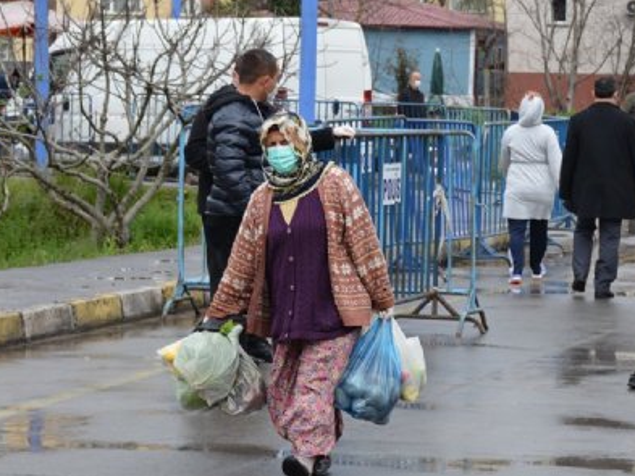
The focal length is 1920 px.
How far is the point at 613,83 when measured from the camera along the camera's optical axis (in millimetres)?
17061

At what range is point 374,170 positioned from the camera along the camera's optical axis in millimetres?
13405

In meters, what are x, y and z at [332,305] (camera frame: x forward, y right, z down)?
(8.60, 0.06, 0.30)

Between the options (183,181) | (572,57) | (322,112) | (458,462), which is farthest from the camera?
(572,57)

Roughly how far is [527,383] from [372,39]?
44.5 meters

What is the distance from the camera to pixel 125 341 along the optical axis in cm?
1385

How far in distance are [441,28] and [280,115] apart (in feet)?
161

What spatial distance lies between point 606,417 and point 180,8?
84.2 ft

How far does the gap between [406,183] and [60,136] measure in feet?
29.0

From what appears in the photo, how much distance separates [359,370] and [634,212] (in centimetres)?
895

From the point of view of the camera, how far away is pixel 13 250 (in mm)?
19496

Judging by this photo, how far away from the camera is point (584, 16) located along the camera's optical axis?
2437 inches

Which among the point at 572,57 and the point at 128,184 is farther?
the point at 572,57

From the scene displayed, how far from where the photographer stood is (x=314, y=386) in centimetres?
860

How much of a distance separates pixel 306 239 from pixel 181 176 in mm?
7512

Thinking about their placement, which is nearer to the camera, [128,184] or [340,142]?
[340,142]

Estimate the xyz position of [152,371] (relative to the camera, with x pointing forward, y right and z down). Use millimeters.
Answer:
(12200, -1036, 845)

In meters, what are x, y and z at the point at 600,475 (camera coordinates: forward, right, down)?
(8.77, 1.30, 1.09)

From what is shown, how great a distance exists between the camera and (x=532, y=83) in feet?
237

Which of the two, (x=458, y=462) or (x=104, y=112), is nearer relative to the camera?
(x=458, y=462)

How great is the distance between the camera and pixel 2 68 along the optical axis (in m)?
20.3

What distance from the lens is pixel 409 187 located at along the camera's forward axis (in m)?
13.9

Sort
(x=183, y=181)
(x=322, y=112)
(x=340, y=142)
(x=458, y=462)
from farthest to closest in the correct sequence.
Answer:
(x=322, y=112), (x=183, y=181), (x=340, y=142), (x=458, y=462)
